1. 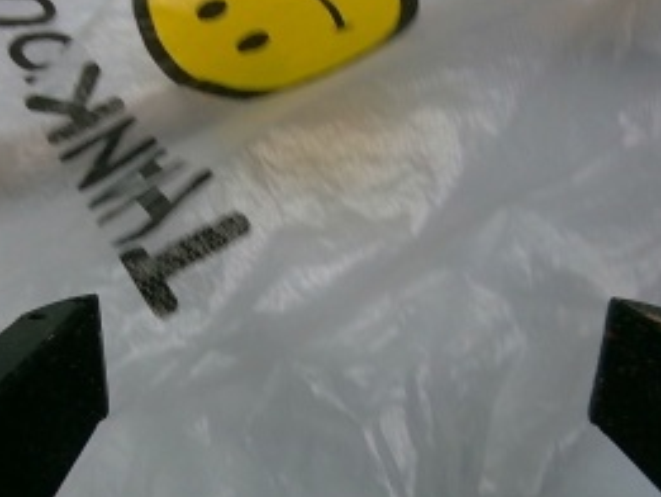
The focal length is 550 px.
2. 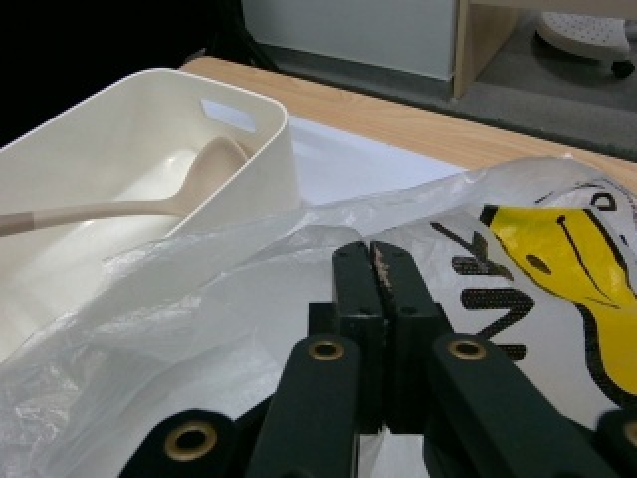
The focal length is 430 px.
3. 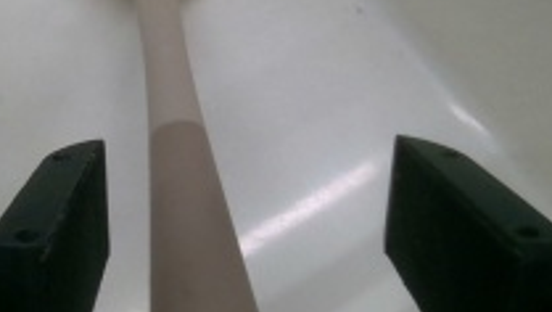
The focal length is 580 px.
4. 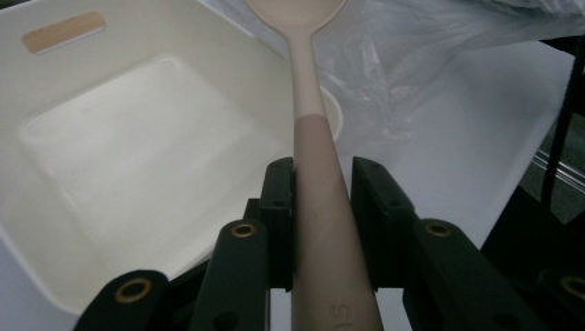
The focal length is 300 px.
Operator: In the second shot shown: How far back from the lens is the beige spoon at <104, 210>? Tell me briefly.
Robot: Looks like 345 mm.
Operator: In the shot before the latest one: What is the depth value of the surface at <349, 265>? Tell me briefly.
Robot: Looks like 203 mm.
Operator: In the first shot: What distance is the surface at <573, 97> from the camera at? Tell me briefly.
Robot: Approximately 211 mm.
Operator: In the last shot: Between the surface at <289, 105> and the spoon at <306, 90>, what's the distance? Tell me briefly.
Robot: About 148 mm apart.
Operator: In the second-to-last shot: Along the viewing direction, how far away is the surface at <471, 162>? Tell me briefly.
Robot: 93 mm from the camera.
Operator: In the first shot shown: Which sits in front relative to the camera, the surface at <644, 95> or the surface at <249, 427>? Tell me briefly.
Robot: The closer one is the surface at <249, 427>.
